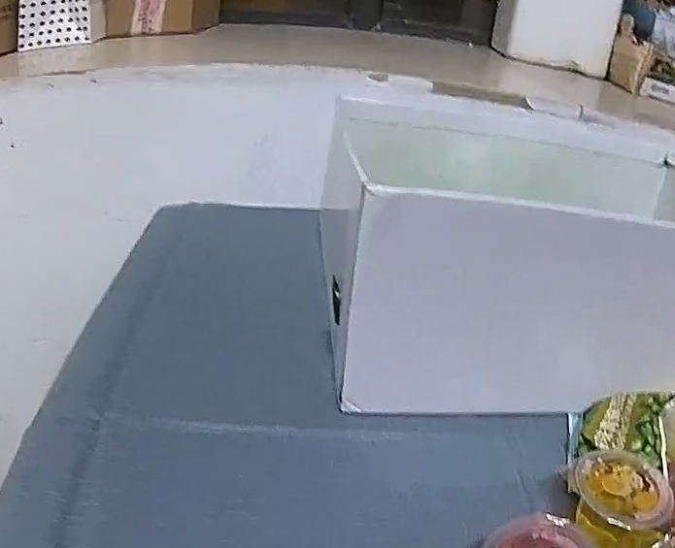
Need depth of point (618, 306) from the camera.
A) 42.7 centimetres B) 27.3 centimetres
B
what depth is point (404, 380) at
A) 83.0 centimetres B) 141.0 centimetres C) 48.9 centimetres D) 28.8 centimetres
D
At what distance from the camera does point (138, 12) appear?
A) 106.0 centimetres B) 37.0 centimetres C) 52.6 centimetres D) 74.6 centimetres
D
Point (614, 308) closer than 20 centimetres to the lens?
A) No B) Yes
A
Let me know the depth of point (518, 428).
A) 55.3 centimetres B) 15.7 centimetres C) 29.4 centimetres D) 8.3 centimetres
C
